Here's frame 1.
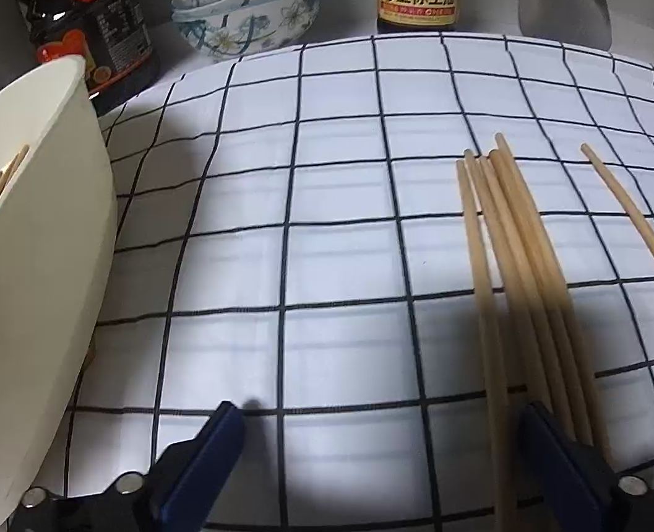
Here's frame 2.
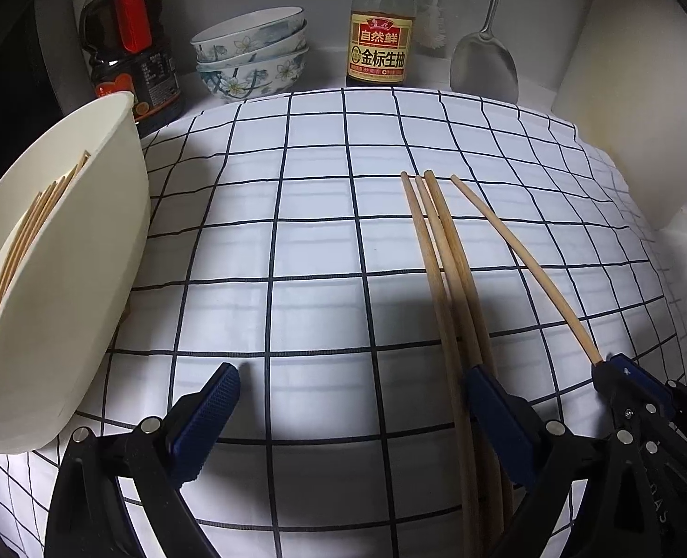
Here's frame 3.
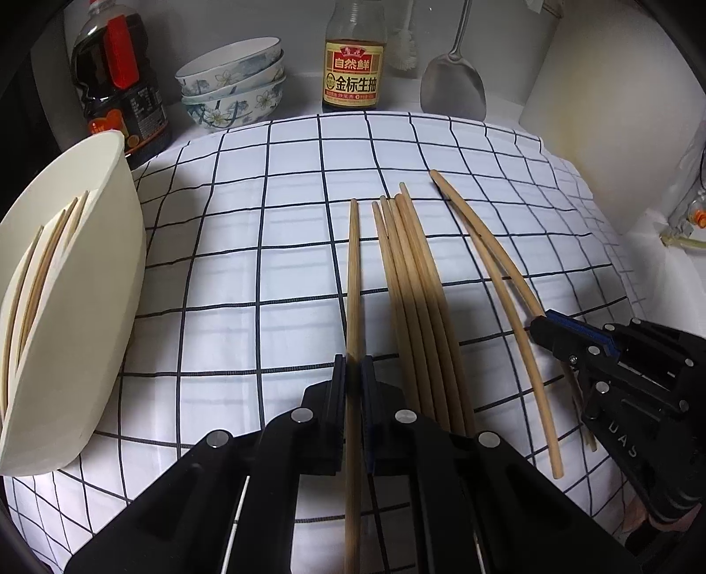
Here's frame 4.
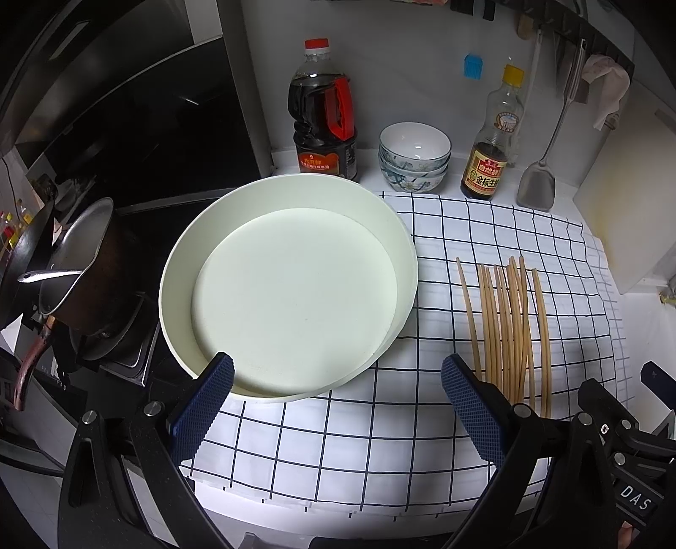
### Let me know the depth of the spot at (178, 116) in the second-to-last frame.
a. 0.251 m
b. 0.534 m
a. 0.251 m

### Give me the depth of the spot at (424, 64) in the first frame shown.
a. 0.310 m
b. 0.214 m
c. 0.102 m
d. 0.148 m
b. 0.214 m

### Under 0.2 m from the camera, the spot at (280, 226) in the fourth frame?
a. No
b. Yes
a. No

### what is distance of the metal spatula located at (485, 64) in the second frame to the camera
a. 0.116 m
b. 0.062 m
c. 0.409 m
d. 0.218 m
d. 0.218 m

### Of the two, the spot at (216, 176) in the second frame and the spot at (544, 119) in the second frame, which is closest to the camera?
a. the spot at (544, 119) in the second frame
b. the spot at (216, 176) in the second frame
b. the spot at (216, 176) in the second frame

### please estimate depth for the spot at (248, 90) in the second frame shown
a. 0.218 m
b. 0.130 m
a. 0.218 m

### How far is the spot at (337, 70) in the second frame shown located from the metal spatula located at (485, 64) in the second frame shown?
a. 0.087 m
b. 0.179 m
b. 0.179 m

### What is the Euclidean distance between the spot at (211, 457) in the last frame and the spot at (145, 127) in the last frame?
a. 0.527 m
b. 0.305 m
a. 0.527 m

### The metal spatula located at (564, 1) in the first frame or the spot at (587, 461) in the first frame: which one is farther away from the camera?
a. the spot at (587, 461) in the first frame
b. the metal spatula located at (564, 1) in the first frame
b. the metal spatula located at (564, 1) in the first frame

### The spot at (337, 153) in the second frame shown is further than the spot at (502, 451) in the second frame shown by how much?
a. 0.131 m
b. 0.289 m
a. 0.131 m

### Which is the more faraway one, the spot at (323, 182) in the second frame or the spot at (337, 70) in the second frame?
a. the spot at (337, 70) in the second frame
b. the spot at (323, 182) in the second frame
a. the spot at (337, 70) in the second frame

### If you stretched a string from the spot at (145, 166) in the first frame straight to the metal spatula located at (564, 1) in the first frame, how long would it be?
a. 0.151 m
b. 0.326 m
b. 0.326 m

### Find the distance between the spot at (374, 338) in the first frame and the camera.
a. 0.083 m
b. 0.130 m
b. 0.130 m

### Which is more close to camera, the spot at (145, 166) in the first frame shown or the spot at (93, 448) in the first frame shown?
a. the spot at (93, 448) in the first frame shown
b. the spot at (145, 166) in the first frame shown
a. the spot at (93, 448) in the first frame shown

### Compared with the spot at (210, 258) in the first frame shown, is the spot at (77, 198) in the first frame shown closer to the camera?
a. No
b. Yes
b. Yes

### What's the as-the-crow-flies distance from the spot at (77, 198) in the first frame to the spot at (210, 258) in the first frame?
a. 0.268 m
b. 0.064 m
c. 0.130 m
b. 0.064 m

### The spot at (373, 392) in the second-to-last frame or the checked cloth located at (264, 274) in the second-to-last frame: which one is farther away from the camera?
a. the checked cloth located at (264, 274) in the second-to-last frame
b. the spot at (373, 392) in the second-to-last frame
a. the checked cloth located at (264, 274) in the second-to-last frame

